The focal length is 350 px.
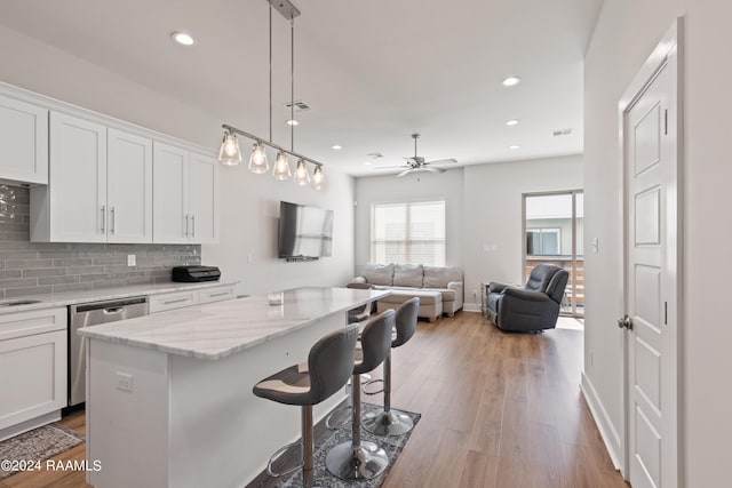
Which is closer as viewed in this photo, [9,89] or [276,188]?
[9,89]

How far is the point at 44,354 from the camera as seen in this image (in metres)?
2.48

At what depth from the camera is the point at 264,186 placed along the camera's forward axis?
5.36m

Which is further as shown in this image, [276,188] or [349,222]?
[349,222]

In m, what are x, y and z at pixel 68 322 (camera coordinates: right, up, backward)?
(-2.22, -0.59, -2.60)

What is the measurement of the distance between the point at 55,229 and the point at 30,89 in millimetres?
1112

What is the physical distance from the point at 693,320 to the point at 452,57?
2671mm

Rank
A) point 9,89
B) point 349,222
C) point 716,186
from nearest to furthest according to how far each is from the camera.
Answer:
point 716,186
point 9,89
point 349,222

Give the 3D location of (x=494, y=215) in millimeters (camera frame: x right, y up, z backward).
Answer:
(2529, 562, -6848)

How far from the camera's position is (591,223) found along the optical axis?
2.81m

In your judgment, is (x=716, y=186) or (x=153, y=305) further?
(x=153, y=305)

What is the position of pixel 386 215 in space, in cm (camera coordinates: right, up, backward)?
(46, 65, -796)

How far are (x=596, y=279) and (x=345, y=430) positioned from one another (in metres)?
2.18

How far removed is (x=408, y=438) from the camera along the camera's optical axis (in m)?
2.39

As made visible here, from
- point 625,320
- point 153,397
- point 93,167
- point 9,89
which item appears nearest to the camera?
point 153,397

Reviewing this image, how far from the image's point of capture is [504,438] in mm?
2395

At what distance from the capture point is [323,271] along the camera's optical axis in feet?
22.5

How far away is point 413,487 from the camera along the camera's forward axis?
1.91 metres

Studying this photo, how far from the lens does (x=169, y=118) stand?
384 cm

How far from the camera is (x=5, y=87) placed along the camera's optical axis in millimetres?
2389

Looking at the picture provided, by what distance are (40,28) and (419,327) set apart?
5402mm

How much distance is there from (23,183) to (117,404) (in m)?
2.16

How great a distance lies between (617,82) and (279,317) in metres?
2.45
